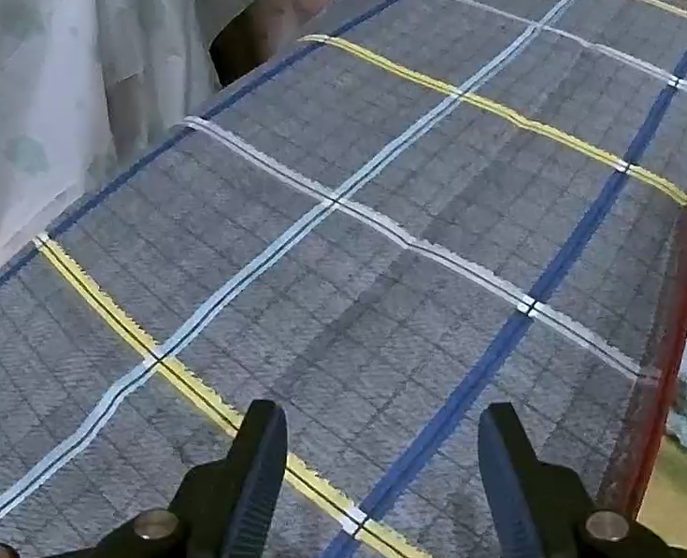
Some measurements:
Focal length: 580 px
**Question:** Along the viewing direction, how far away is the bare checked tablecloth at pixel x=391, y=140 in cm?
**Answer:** 29.5cm, roughly.

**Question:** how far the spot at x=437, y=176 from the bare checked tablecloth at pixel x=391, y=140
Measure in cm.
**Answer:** Estimated: 3.6cm.

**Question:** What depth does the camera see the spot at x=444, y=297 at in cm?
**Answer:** Close to 23.3cm.

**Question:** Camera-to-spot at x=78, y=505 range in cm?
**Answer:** The spot at x=78, y=505 sits about 18.7cm away.

